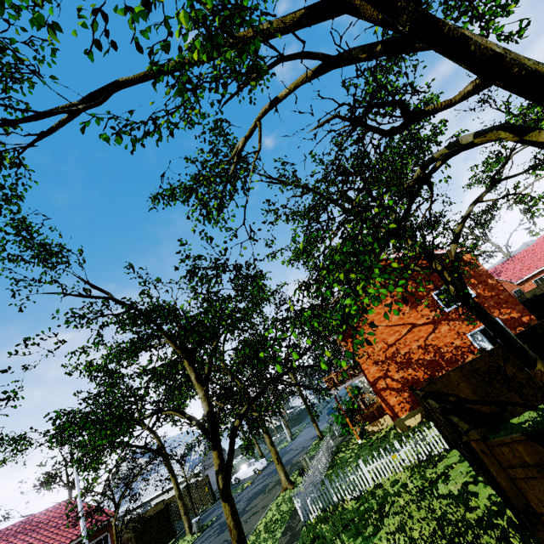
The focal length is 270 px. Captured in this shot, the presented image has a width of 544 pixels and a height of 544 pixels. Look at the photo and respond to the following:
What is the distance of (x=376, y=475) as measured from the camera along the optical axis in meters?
12.2

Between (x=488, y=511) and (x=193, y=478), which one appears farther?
(x=193, y=478)

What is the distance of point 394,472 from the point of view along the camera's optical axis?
37.0 feet

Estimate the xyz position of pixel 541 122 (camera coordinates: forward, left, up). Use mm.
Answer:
(10844, -10725, 5947)

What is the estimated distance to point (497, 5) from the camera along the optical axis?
600cm

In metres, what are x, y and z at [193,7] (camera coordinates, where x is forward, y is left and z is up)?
(4.55, 1.32, 4.43)

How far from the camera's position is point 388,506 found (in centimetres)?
951

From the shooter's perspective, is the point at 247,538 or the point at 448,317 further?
the point at 448,317

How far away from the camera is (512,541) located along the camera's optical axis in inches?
220

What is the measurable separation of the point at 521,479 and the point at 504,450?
43cm

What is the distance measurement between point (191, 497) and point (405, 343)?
25.8 m

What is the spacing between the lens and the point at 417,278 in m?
18.2

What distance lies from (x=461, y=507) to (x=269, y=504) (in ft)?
49.9

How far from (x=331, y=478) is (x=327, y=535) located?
644cm

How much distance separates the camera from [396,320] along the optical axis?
17.8 metres

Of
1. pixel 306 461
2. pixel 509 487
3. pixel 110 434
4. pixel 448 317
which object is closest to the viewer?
pixel 509 487

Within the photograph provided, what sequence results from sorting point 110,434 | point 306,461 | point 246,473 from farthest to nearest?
point 246,473 > point 306,461 > point 110,434

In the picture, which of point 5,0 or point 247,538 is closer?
point 5,0

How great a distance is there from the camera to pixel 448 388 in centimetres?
1149

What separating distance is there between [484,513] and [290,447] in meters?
36.5

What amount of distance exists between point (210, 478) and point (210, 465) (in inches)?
52.0

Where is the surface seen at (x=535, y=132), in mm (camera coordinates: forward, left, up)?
(4219, -4094, 2169)

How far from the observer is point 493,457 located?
4387 millimetres
